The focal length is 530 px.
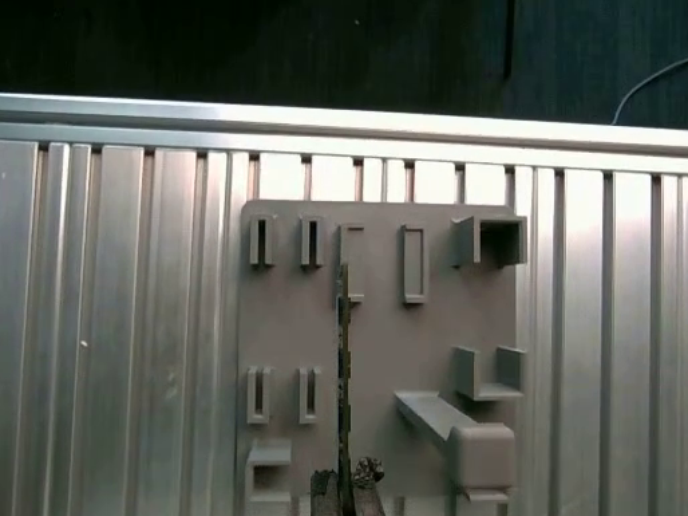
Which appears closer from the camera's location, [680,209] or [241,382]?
[241,382]

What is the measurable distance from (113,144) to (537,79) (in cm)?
116.3

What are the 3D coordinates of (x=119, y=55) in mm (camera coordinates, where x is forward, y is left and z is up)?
(1181, 510, 460)

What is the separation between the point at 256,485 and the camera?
35.0cm

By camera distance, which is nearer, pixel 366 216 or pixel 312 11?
pixel 366 216

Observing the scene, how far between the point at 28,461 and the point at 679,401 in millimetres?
493

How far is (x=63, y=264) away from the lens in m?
0.378

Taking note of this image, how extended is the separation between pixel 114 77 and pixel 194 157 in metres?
0.942

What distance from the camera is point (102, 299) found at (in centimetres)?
37.8

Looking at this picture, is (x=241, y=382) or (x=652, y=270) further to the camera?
(x=652, y=270)

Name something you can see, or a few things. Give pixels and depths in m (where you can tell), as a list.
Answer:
- grey holder plate (384, 346): 0.393 m
- memory stick (346, 346)

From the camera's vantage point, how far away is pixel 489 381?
395 millimetres

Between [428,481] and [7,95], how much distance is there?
425mm

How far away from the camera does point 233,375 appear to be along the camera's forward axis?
385mm

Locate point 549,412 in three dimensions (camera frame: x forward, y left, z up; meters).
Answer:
(0.410, -0.156, -0.118)

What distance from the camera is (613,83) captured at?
4.377 ft

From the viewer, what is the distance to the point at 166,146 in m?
0.392

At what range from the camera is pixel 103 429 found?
1.220ft
